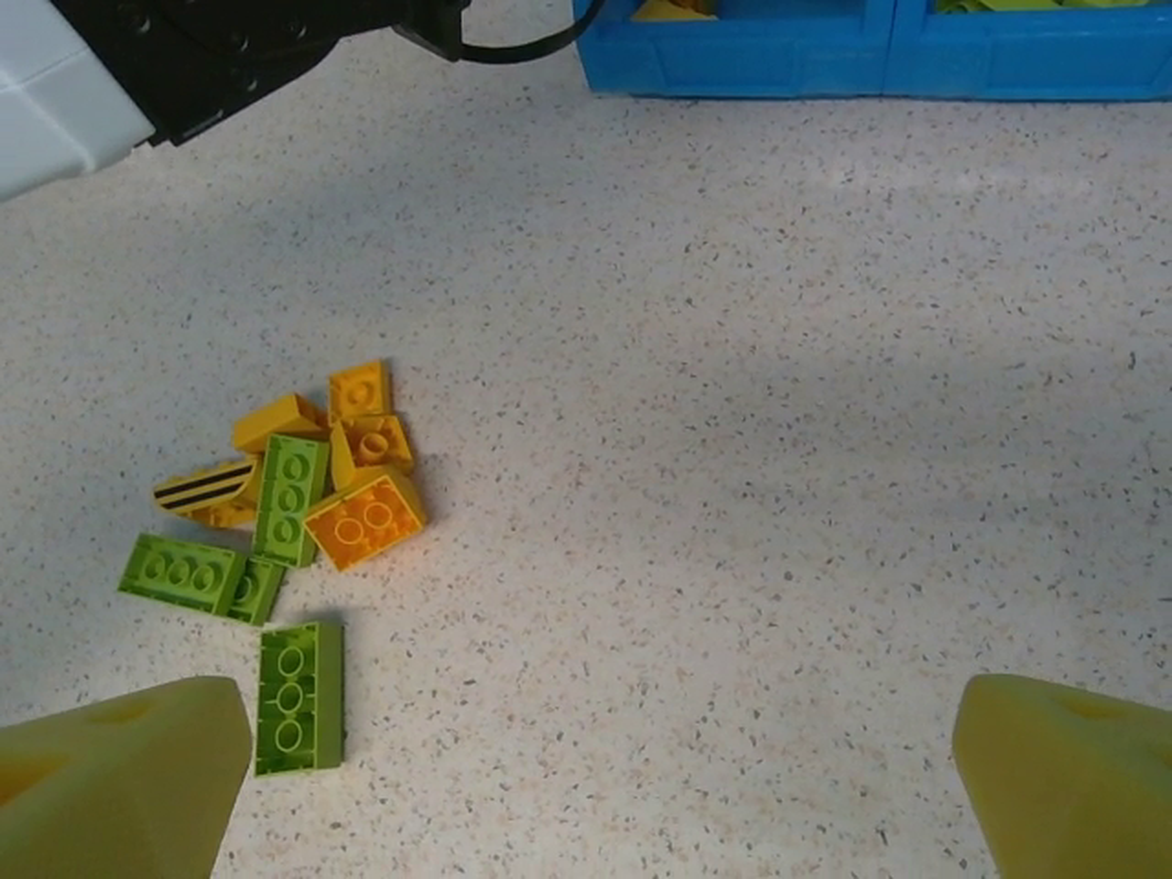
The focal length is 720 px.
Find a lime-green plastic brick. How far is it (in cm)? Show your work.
Pixel: (299, 713)
Opposite edges: (298, 769), (303, 626)
Size in pixels = √((303 - 298)² + (769 - 626)²) = 143 px
Physical size ≈ 6.2 cm
Distance = focal length × physical size / size in pixels = 720 × 6.2 / 143 = 31.2 cm
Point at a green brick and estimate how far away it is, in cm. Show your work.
Pixel: (176, 572)
Opposite edges: (175, 603), (190, 542)
Size in pixels = √((190 - 175)² + (603 - 542)²) = 63 px
Physical size ≈ 3.0 cm
Distance = focal length × physical size / size in pixels = 720 × 3.0 / 63 = 34.3 cm
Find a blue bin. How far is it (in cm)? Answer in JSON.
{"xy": [771, 46], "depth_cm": 34.0}
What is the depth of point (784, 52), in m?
0.342
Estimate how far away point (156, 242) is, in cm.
48.5
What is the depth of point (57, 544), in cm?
41.4
